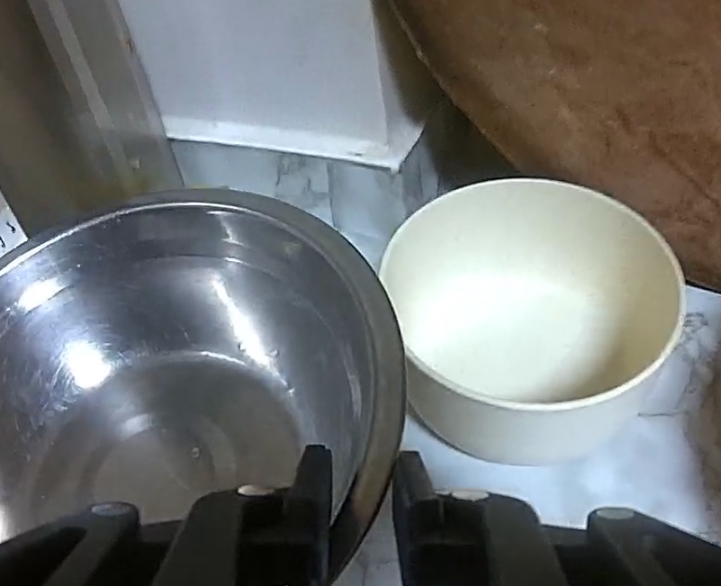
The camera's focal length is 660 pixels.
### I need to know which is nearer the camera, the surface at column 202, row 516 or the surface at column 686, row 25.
surface at column 202, row 516

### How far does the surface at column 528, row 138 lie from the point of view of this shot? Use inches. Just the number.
10.2

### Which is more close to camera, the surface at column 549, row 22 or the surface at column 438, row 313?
surface at column 549, row 22

